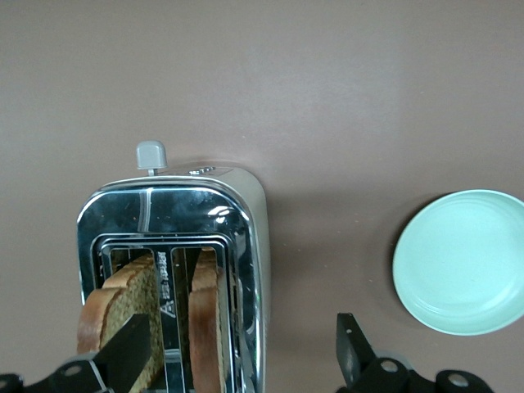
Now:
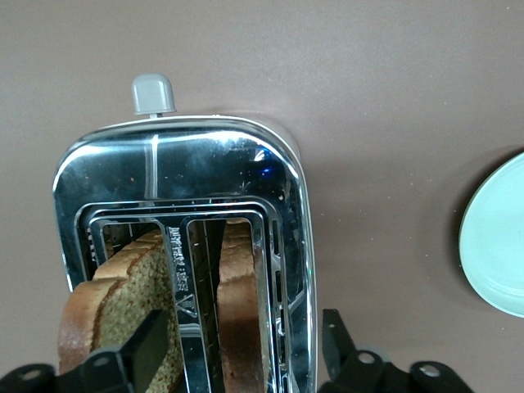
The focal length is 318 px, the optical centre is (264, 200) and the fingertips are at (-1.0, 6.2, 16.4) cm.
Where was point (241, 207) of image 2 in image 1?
[209, 239]
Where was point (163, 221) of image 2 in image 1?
[154, 248]
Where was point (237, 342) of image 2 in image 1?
[201, 331]
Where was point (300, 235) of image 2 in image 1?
[249, 260]
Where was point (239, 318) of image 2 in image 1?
[202, 314]
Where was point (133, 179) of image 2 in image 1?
[135, 218]
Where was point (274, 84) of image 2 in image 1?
[247, 140]
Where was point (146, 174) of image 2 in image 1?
[144, 215]
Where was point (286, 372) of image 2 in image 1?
[239, 358]
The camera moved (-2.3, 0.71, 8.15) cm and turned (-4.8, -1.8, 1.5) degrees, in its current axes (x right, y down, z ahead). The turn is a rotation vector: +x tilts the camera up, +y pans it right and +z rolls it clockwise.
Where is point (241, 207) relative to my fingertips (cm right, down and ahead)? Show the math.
In image 1: (209, 239)
Lens distortion: small
Without the rotation = (209, 239) rotated by (4.8, 1.8, -1.5) degrees = (220, 213)
Shift in x = 220 − 241 = -21 px
Pixels from centre = 220 − 264 = -44 px
Depth = (focal length × move right − pixels from centre × move ahead) ÷ shift = (318 × (-2.3) − (-44) × 8.15) ÷ (-21) = (-731.4 − (-358.6)) ÷ (-21) = -372.8 ÷ (-21) = 17.8 cm
Right of the camera = (x − centre x) × depth ÷ focal length = (241 − 264) × 17.8 ÷ 318 = -1.3 cm
Down from the camera = (y − centre y) × depth ÷ focal length = (207 − 200) × 17.8 ÷ 318 = 0.4 cm
Offset = (right, down, depth) − fingertips = (-1.3, 0.4, 17.8) − (-1.0, 6.2, 16.4) = (-0.3, -5.8, 1.4) cm
Between the fingers? no
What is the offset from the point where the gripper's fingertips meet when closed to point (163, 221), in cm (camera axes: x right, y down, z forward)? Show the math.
In image 1: (154, 248)
Lens distortion: small
Without the rotation = (154, 248) rotated by (4.8, 1.8, -1.5) degrees = (167, 223)
Shift in x = 167 − 163 = 4 px, too small to triangulate
Depth ≈ 17.8 cm
Right of the camera = (x − centre x) × depth ÷ focal length = (163 − 264) × 17.8 ÷ 318 = -5.7 cm
Down from the camera = (y − centre y) × depth ÷ focal length = (221 − 200) × 17.8 ÷ 318 = 1.2 cm
Offset = (right, down, depth) − fingertips = (-5.7, 1.2, 17.8) − (-1.0, 6.2, 16.4) = (-4.7, -5.0, 1.4) cm
Between the fingers? no
